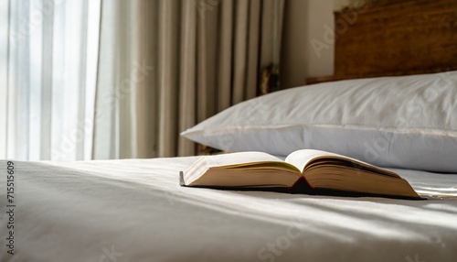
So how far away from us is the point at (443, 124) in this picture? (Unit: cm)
119.2cm

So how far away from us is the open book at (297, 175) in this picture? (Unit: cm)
97.7cm

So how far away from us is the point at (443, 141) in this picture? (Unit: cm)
118.4cm

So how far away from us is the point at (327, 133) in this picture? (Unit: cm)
135.1cm

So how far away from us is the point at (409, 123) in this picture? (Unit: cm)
123.6cm

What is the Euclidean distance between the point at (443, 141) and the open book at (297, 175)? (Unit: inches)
12.4in

